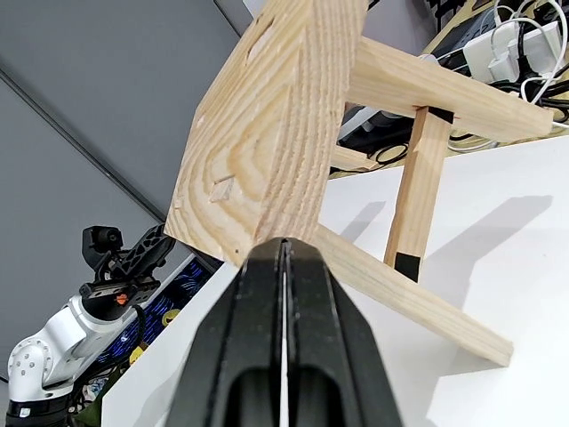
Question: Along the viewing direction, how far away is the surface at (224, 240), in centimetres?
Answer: 13.0 centimetres

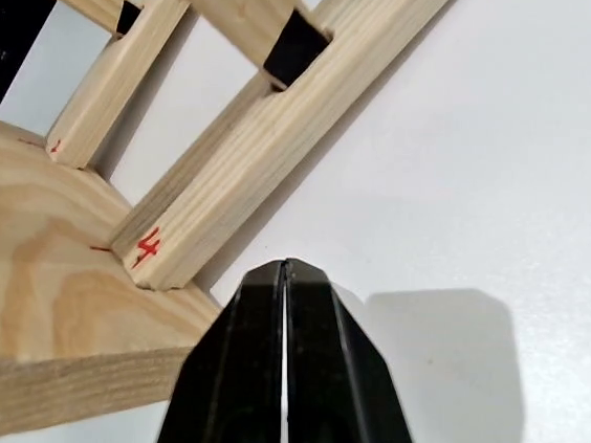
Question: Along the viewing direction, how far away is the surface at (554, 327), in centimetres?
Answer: 8.5 centimetres

